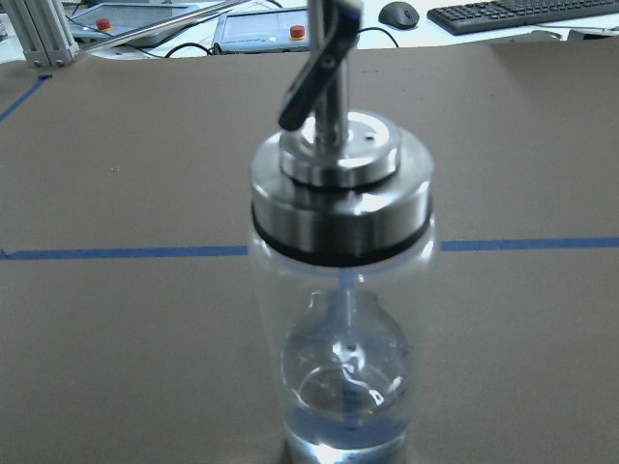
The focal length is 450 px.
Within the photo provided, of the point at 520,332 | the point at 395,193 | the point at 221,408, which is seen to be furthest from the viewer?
the point at 520,332

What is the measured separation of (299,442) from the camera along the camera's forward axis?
0.632ft

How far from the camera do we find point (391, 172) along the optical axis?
0.115 m

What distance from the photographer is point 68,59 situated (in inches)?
24.39

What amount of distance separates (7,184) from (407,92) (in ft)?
1.417

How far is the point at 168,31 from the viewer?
38.71 inches

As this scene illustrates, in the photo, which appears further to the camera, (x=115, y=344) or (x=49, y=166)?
(x=49, y=166)

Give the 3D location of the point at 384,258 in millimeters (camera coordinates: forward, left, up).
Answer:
(118, -19, -7)

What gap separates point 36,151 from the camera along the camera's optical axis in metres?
0.465

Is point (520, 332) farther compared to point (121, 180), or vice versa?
point (121, 180)

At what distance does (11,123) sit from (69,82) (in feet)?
0.364

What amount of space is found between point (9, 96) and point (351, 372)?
2.042 ft

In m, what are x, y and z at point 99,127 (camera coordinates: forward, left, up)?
(0.499, 0.236, 0.116)

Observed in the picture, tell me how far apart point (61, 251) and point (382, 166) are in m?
0.318

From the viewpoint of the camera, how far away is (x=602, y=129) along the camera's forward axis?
445 mm

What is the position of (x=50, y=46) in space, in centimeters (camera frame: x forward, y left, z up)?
(60.7, 35.4, 25.1)

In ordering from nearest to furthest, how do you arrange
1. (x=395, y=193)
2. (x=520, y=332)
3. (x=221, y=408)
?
(x=395, y=193)
(x=221, y=408)
(x=520, y=332)

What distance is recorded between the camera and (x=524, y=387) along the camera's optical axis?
0.808 feet

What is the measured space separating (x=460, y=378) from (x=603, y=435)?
2.83 inches

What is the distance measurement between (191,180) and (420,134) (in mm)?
231

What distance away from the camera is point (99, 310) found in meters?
0.301

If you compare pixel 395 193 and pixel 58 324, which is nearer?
pixel 395 193

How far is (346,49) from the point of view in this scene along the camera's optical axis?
3.96 inches
